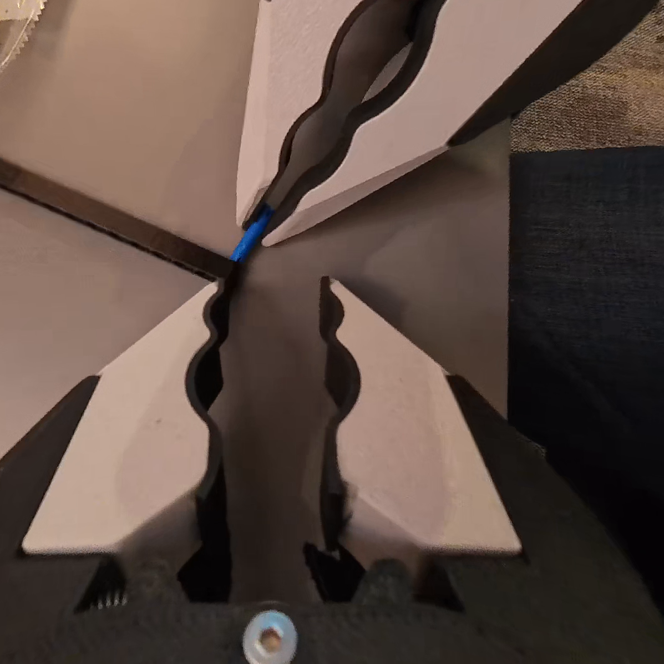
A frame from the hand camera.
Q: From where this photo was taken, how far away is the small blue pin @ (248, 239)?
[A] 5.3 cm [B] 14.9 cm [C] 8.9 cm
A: [B]
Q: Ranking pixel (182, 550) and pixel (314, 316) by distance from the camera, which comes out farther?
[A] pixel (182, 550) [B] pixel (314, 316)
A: [B]
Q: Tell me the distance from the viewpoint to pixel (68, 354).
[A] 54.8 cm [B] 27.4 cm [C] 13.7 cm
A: [C]
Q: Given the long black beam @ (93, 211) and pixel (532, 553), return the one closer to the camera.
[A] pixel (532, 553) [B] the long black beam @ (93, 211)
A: [A]
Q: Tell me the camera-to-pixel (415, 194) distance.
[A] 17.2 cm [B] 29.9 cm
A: [A]
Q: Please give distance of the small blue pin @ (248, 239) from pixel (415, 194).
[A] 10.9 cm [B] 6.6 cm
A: [B]
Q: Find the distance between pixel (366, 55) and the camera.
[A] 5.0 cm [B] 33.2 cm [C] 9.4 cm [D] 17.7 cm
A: [D]
